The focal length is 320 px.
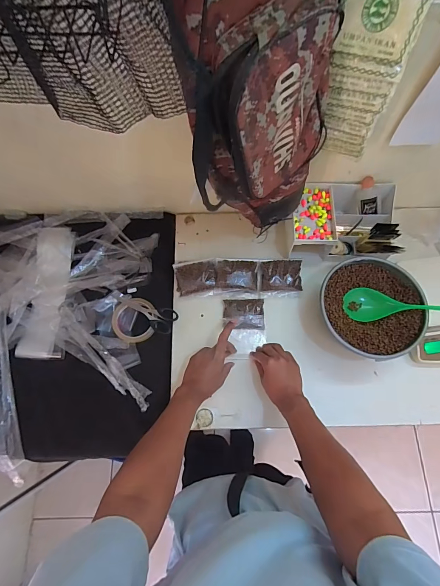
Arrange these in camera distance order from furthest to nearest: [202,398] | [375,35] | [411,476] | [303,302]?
[411,476], [303,302], [202,398], [375,35]

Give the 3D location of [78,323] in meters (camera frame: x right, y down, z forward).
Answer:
(-0.285, 0.062, 0.636)

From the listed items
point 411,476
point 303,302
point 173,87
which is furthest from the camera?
point 411,476

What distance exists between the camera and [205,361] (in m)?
0.59

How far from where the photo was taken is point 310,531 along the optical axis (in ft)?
1.25

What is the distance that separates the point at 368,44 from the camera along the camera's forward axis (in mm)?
379

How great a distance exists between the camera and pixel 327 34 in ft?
1.04

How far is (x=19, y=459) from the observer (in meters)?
0.60

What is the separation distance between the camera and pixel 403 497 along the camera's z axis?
1.22 meters

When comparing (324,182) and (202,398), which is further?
(324,182)

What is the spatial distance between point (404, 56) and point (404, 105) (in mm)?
163

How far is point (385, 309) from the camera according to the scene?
61.5 centimetres

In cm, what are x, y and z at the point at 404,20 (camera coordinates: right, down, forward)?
(20.7, -30.7, 35.6)

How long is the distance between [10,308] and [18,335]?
6.2 cm

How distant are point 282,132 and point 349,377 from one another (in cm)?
52.3

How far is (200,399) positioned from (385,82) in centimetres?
53.8

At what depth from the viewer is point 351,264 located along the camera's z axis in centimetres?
64.0

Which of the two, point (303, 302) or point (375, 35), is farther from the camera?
point (303, 302)

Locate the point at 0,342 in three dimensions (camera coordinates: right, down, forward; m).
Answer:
(-0.434, 0.099, 0.627)

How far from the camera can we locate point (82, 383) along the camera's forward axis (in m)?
0.64

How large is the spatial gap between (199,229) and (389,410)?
575mm

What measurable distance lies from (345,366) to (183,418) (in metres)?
0.39

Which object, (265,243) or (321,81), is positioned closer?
(321,81)
